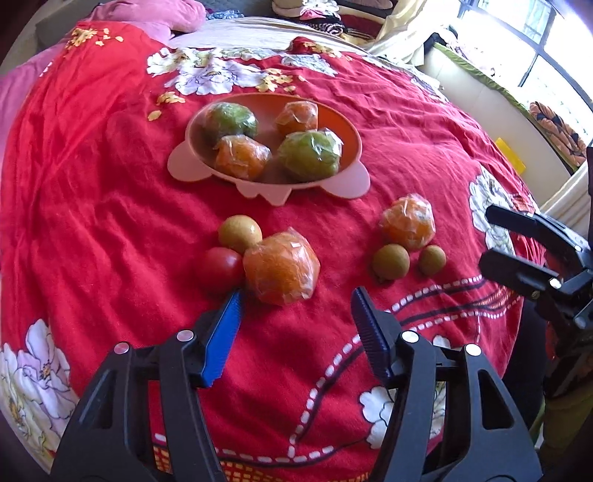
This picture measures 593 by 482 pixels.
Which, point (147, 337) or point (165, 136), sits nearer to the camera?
point (147, 337)

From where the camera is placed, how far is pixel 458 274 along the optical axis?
0.156m

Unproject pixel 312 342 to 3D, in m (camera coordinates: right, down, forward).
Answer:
(0.009, 0.059, 0.119)

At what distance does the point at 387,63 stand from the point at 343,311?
67.1cm

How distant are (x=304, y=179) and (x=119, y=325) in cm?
15.7

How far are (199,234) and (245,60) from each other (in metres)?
0.362

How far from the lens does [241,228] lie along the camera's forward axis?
5.22 inches

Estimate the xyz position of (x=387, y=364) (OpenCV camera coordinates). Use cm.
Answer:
(3.1, 4.4, 6.5)

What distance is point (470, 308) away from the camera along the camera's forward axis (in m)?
0.142

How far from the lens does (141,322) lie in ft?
0.309

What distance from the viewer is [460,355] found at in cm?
6.1

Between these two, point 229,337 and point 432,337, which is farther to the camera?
point 432,337

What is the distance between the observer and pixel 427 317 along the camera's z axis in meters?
0.138

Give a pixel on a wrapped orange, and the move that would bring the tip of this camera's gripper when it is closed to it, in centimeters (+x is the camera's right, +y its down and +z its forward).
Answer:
(281, 268), offset (-0.7, -2.0, -2.0)

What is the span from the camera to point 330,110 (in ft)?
0.690

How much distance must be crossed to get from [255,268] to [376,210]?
0.113m

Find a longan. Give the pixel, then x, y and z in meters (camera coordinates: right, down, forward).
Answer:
(240,233), at (-0.033, -0.002, 0.132)

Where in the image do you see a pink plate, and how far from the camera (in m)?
[335,118], 0.208 m

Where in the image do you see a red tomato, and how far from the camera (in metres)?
[222, 268], 0.118 metres

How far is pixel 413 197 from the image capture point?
0.528 feet

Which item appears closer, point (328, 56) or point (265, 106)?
point (265, 106)
